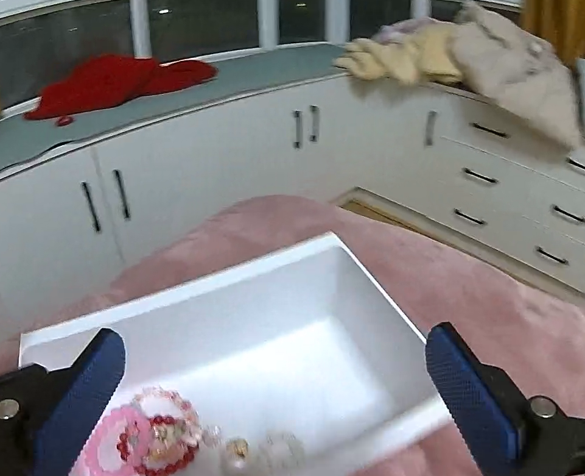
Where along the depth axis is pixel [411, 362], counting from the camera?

That's 0.255 meters.

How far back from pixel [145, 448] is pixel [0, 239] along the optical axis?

Roughly 0.388 meters farther from the camera.

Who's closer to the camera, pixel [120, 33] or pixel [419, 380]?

That would be pixel [419, 380].

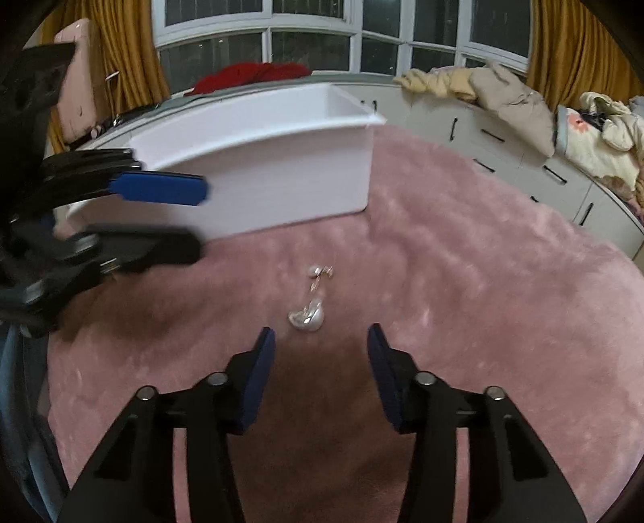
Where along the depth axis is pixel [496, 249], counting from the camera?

That's 0.185 meters.

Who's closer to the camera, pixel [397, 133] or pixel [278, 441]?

That would be pixel [278, 441].

